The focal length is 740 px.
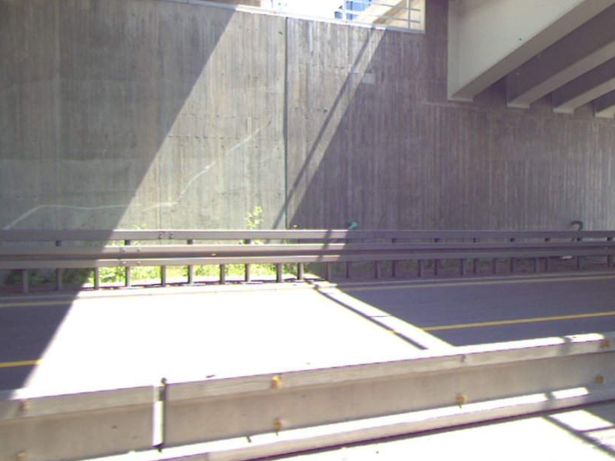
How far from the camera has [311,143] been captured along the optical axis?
743 inches

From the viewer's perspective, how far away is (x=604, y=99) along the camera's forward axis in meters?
22.5

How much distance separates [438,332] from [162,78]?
11088 mm

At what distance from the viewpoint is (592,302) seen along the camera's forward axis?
10.4 metres

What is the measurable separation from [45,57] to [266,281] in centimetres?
755

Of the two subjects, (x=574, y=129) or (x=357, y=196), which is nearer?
(x=357, y=196)

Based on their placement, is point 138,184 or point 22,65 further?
point 138,184

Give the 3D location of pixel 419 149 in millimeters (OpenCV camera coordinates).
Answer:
(3169, -2205, 20382)

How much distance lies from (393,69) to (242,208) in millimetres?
5596

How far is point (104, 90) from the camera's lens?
54.4ft

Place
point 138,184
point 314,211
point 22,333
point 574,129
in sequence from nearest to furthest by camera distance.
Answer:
point 22,333, point 138,184, point 314,211, point 574,129

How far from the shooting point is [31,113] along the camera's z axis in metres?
16.0

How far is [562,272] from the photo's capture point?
14646 mm

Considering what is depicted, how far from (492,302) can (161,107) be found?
9781 mm

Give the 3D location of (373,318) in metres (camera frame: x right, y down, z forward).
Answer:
(0.81, 1.03, 8.90)

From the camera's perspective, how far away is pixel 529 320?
8.85m

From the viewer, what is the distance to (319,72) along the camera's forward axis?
18.8m

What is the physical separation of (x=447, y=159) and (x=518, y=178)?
2.75 meters

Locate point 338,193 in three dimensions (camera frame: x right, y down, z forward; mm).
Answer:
(848, -953, 19291)

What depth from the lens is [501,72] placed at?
2146cm

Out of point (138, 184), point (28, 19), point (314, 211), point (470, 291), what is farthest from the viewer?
point (314, 211)

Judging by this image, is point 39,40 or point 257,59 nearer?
point 39,40

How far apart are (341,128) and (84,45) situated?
6474 millimetres
